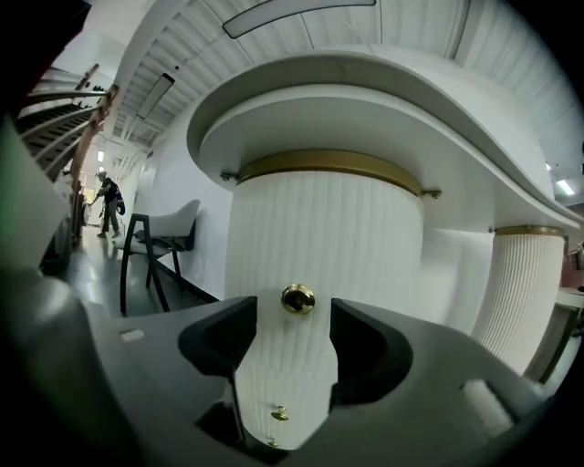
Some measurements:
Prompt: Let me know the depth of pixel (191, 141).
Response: ~14.3 cm

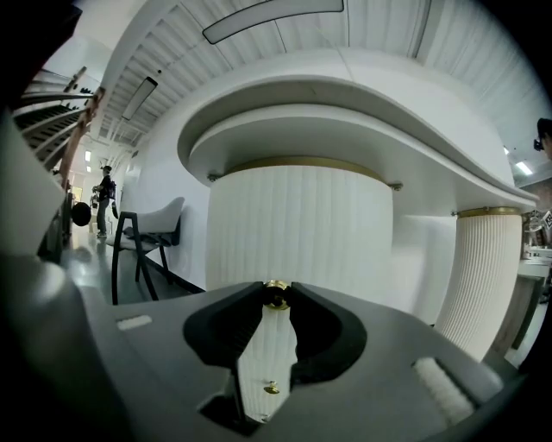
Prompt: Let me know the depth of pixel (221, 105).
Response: ~8.7 cm

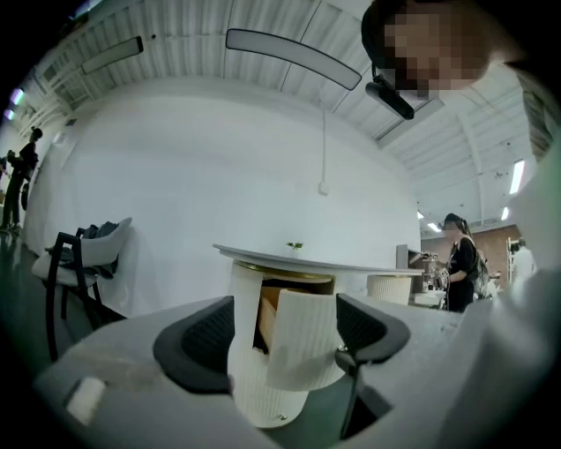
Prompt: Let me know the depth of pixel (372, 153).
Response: ~140.4 cm

